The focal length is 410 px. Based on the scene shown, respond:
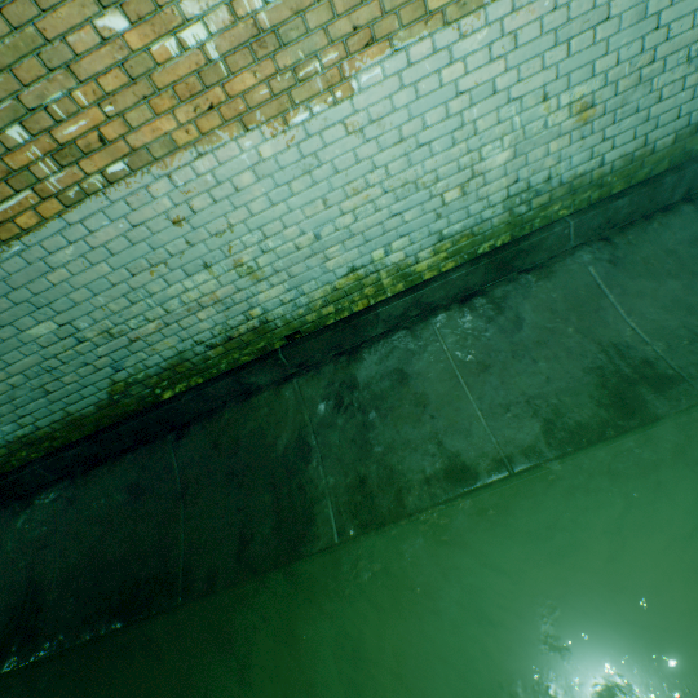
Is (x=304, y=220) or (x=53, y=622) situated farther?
(x=53, y=622)

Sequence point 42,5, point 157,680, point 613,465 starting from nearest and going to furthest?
1. point 42,5
2. point 613,465
3. point 157,680

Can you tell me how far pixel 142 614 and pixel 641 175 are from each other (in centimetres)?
495

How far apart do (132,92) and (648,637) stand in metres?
3.80

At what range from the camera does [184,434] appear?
143 inches

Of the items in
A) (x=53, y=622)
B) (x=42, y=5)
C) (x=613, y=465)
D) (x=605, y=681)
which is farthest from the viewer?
(x=53, y=622)

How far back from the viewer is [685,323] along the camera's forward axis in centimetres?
288

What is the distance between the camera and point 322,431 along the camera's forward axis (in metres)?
3.36

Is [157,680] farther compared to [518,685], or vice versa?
[157,680]

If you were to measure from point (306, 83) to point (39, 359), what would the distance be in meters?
2.77

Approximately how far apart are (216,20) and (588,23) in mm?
2107

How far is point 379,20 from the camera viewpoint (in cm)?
216

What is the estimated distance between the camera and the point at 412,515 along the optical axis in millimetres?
2804

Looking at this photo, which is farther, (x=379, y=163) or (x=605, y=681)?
(x=379, y=163)

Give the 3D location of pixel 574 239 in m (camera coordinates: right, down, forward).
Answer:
(1.78, -0.87, 3.28)

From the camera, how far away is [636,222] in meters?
3.23

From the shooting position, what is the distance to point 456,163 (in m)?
2.78

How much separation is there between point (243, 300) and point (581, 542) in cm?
271

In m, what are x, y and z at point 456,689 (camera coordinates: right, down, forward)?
(0.56, 1.79, 2.22)

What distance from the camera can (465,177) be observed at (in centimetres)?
287

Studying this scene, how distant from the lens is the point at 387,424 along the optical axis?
127 inches

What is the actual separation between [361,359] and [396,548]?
4.65 ft

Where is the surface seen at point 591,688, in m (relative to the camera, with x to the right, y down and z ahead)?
(1.16, 1.63, 2.04)
